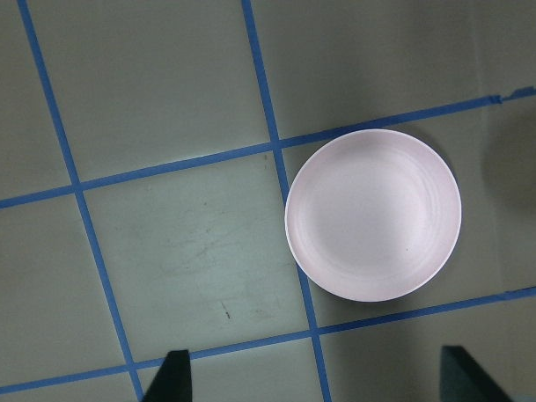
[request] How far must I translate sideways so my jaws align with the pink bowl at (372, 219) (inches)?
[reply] Something like 3.8 inches right.
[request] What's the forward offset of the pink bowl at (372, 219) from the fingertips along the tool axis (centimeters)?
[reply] Something like 32.6 centimeters.
